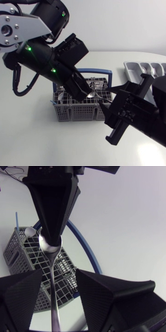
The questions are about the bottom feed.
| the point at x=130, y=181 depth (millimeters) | 621 |
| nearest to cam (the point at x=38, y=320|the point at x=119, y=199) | point at x=38, y=320 |
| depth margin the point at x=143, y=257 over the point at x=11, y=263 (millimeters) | 415 |
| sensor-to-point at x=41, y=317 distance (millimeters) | 244 |
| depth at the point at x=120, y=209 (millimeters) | 691 |
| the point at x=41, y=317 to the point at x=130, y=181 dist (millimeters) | 940 |
